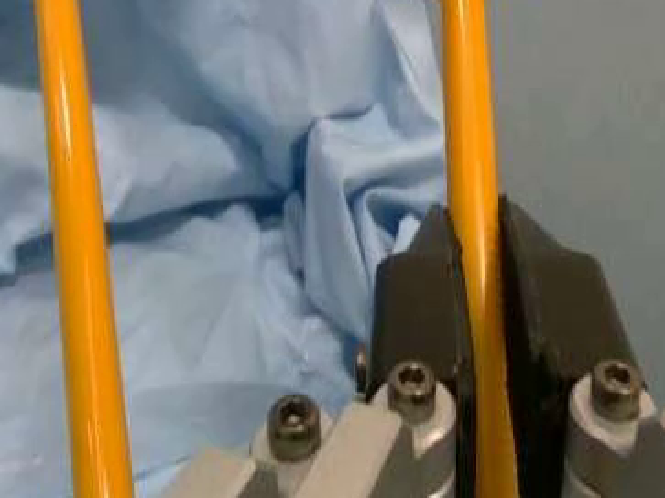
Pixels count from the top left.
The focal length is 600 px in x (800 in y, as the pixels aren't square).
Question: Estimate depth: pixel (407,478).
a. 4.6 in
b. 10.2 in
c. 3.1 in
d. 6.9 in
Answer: c

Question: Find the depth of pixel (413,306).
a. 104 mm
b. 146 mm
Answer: a

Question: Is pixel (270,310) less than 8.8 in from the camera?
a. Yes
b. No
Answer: b

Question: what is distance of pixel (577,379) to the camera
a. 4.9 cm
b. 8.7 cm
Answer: b

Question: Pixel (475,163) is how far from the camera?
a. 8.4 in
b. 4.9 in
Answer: b

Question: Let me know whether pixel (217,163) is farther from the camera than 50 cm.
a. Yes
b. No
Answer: b

